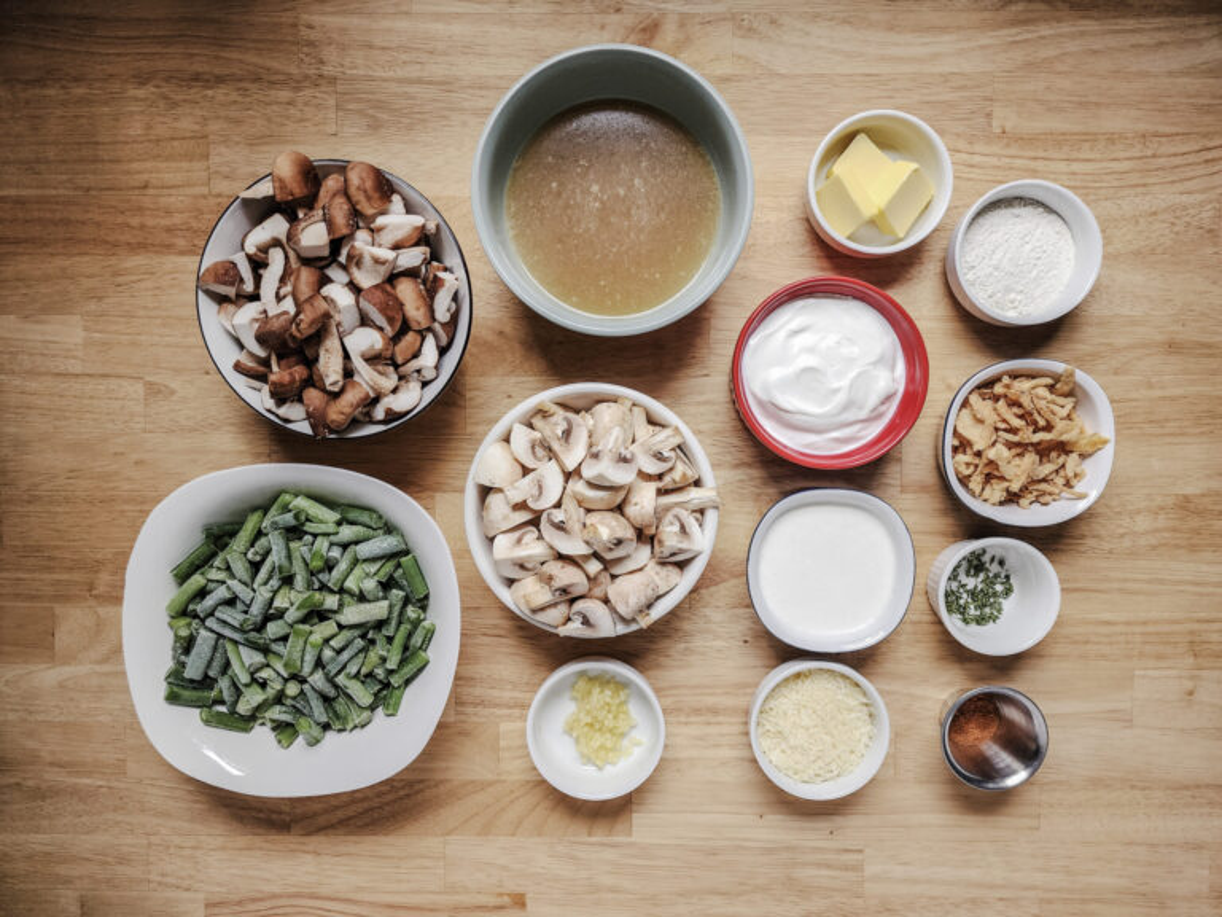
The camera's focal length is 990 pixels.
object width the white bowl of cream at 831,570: 10.7 cm
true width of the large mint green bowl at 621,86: 17.0 cm
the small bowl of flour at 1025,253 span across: 9.2 cm
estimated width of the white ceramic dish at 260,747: 22.0 cm
